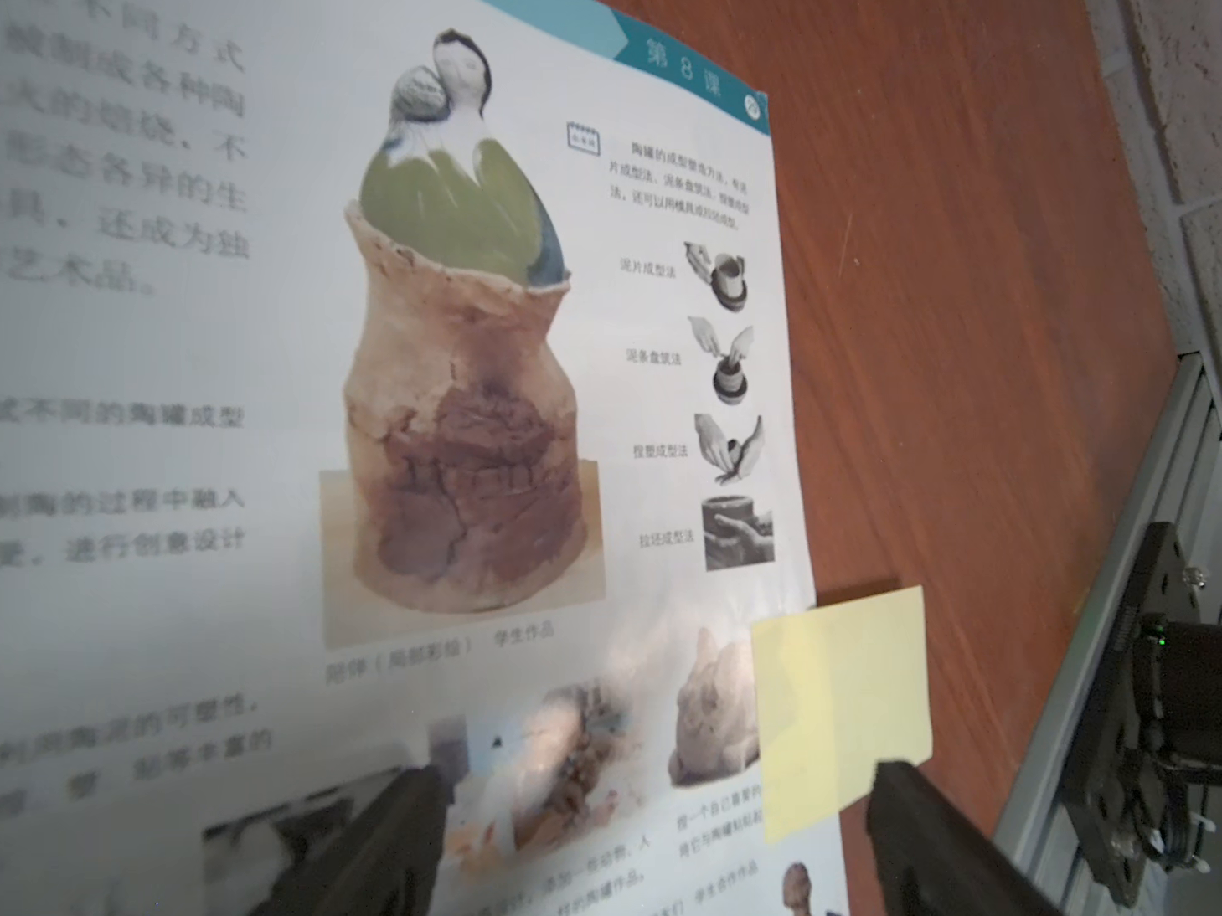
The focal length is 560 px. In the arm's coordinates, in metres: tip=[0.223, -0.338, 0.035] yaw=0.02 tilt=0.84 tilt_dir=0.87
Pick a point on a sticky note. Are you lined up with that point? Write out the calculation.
Sticky note: at (840, 703)
Spot straight below the gripper: (597, 732)
Error right in the image ≈ 0.076 m
Error up in the image ≈ -0.008 m (as if seen from straight overhead; perspective puts the point's pixel above the landing spot)
Image right, in the arm's axes = (cos(yaw), sin(yaw)) = (cos(0.02), sin(0.02)) = (1.000, 0.020)
Image up, in the arm's axes = (-sin(yaw), cos(yaw)) = (-0.020, 1.000)
Move = error right × image right + error up × image up = 0.076 × (1.000, 0.020) + (-0.008) × (-0.020, 1.000) = (0.076, -0.006) m
Target = tip + move = (0.223, -0.338) + (0.076, -0.006) = (0.299, -0.344) m
Length of the move = √(0.076² + (-0.006)²) = 0.076 m
Lined up (within 0.02 m)? 0.076 ≥ 0.02, so no
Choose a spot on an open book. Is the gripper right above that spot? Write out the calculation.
Open book: at (131, 295)
Spot straight below the gripper: (597, 732)
Error right in the image ≈ -0.076 m
Error up in the image ≈ 0.069 m
Image right, in the arm's axes = (cos(yaw), sin(yaw)) = (cos(0.02), sin(0.02)) = (1.000, 0.020)
Image up, in the arm's axes = (-sin(yaw), cos(yaw)) = (-0.020, 1.000)
Move = error right × image right + error up × image up = -0.076 × (1.000, 0.020) + 0.069 × (-0.020, 1.000) = (-0.077, 0.067) m
Target = tip + move = (0.223, -0.338) + (-0.077, 0.067) = (0.146, -0.271) m
Length of the move = √((-0.077)² + 0.067²) = 0.102 m
Lined up (within 0.02 m)? 0.102 ≥ 0.02, so no
